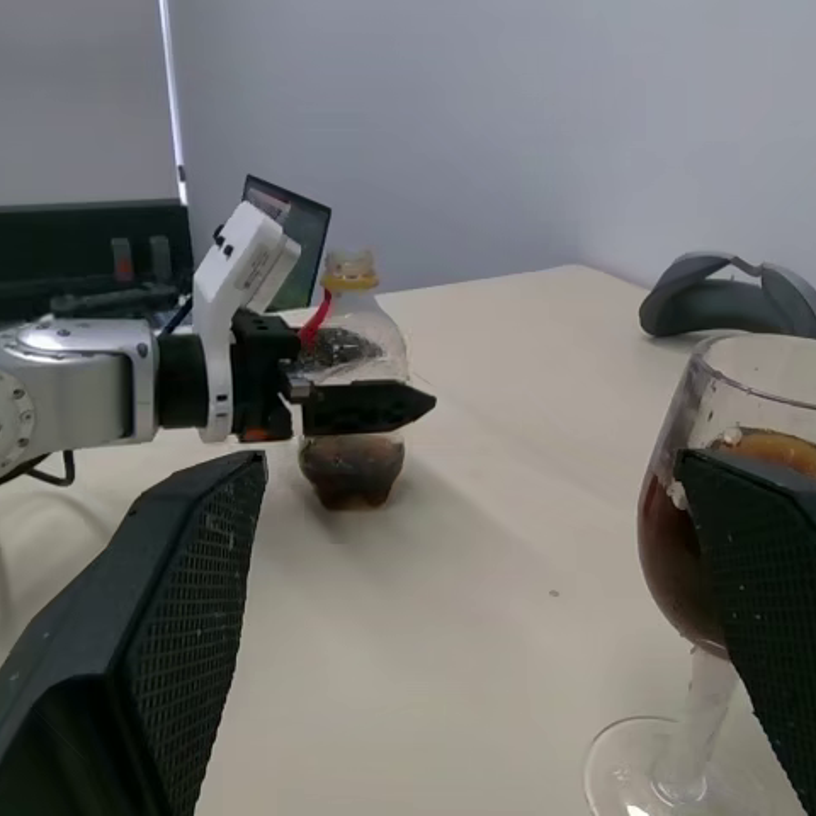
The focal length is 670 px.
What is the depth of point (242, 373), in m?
0.33
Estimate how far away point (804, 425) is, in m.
0.16
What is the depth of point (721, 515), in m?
0.09
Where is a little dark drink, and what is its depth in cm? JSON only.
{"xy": [351, 475], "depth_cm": 39.1}
